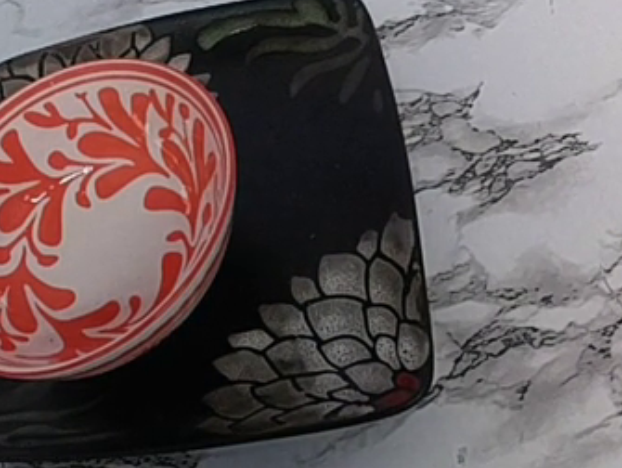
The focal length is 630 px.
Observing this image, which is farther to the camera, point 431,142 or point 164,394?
point 431,142

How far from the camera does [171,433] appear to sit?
0.630ft

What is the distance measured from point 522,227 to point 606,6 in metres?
0.149

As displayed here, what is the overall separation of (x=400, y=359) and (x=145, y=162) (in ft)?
0.388

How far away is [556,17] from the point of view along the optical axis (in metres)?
0.288

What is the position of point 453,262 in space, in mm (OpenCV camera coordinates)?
(54, 10, 231)

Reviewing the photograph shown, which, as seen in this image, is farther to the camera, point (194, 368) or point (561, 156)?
point (561, 156)

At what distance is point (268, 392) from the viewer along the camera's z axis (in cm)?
19.9

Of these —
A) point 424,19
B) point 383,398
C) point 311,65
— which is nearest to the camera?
point 383,398

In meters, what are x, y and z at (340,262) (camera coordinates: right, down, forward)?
(0.011, 0.010, 0.223)

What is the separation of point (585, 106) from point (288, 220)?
0.467ft

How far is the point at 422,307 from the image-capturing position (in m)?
0.196

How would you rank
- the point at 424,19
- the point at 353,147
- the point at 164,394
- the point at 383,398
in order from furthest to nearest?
the point at 424,19 > the point at 353,147 > the point at 164,394 > the point at 383,398

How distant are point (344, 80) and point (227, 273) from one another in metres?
0.093

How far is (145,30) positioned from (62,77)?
0.250 feet

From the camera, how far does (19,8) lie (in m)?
0.346

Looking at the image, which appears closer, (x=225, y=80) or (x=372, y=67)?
(x=372, y=67)

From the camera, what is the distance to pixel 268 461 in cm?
20.5

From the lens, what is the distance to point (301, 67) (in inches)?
10.55

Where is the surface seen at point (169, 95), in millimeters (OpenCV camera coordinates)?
(-48, -47, 208)

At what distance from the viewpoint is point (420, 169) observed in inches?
9.94

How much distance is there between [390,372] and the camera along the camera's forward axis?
0.191m

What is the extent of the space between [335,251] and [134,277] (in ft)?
0.239
